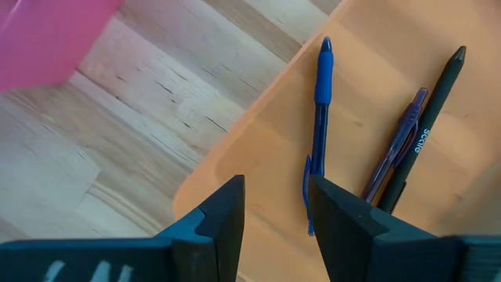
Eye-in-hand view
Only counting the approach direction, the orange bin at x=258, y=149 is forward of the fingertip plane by 81 mm.
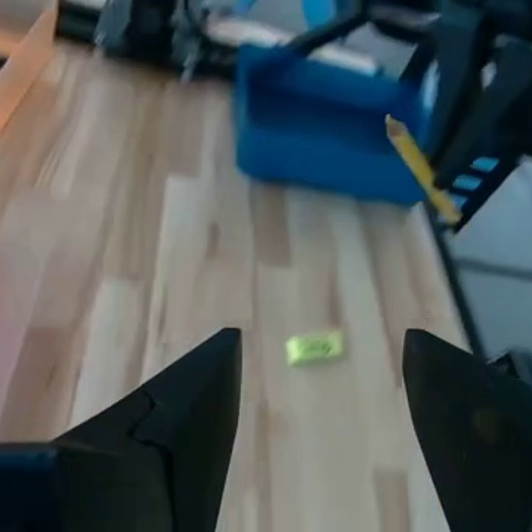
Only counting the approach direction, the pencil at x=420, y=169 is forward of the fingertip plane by 165 mm.
